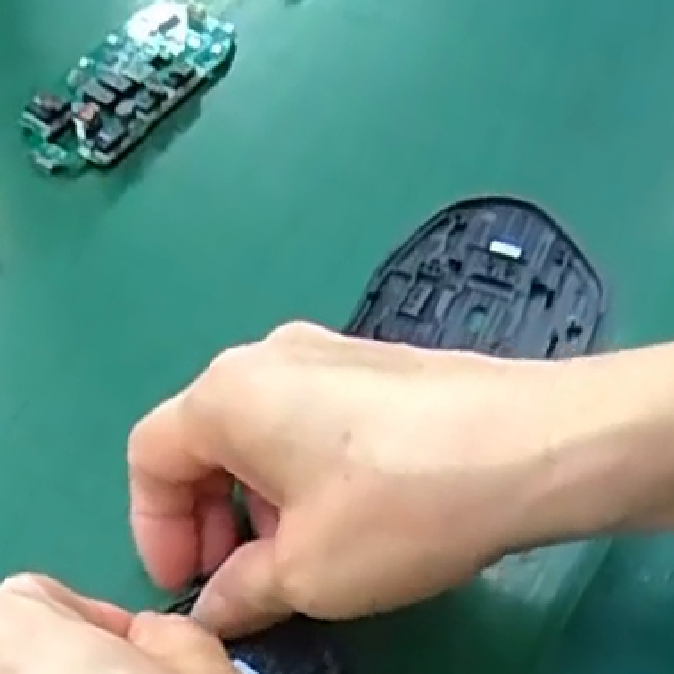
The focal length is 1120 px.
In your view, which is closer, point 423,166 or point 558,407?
point 558,407

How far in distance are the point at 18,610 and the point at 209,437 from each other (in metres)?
0.06

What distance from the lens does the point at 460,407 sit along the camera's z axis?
0.24m

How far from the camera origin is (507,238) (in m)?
0.39

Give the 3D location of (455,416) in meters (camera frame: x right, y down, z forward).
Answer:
(0.026, 0.018, 0.240)

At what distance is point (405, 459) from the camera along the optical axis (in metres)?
0.24

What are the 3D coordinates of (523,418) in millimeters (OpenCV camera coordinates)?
(40, 18, 236)

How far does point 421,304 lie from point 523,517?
0.15 metres

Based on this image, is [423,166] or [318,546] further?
[423,166]

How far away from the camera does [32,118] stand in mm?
427

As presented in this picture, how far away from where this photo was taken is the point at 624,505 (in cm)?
23.2

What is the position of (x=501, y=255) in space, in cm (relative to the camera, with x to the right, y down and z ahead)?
(5.7, -2.7, 38.5)

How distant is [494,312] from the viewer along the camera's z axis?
1.225 ft

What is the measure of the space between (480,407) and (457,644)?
0.296 ft

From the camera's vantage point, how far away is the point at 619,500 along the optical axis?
231 millimetres

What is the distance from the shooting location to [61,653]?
21.8 cm

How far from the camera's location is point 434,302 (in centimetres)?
37.6

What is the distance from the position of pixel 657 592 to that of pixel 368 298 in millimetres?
135

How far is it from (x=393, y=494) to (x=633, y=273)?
0.35 meters
